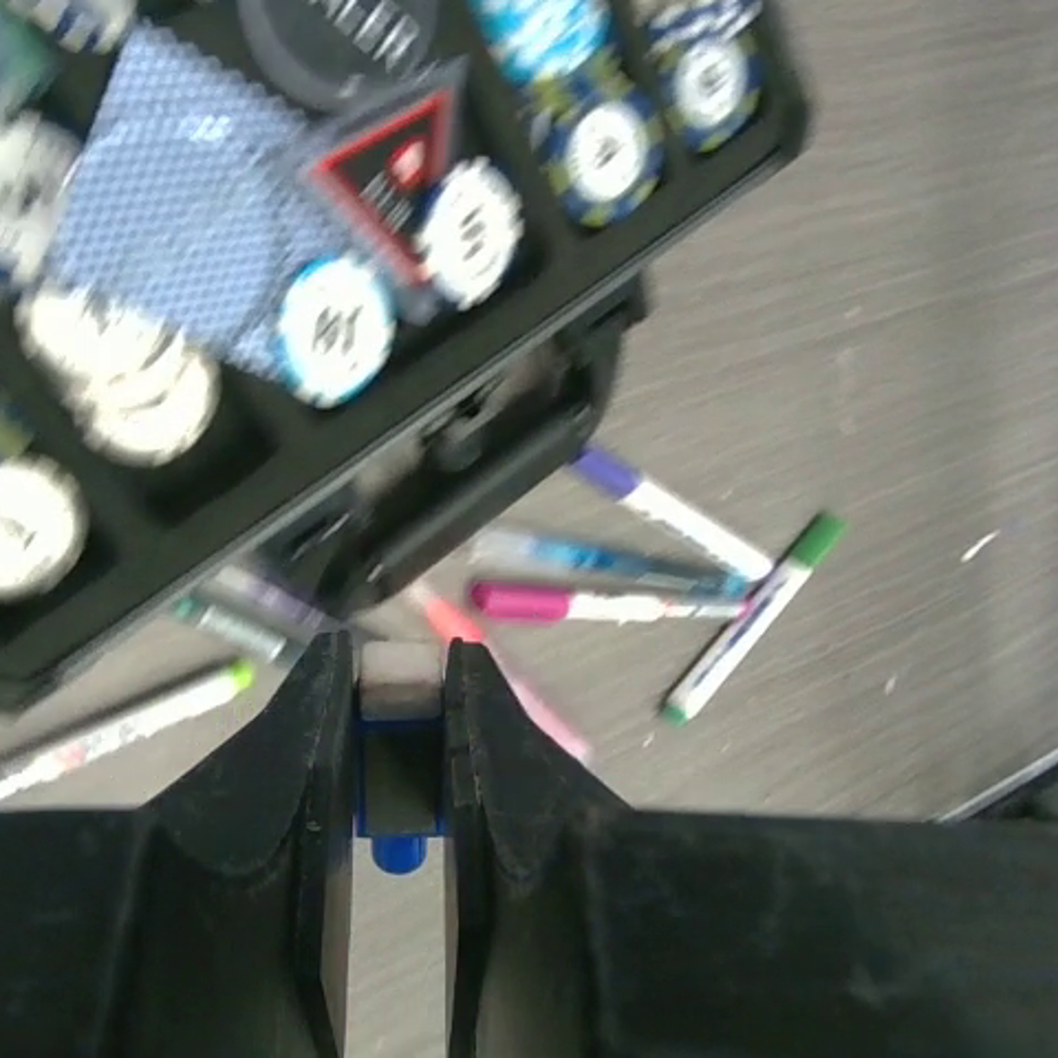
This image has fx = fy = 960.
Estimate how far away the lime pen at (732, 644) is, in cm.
45.4
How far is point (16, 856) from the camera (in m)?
0.033
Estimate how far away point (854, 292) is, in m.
0.424
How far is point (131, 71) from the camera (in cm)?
22.5
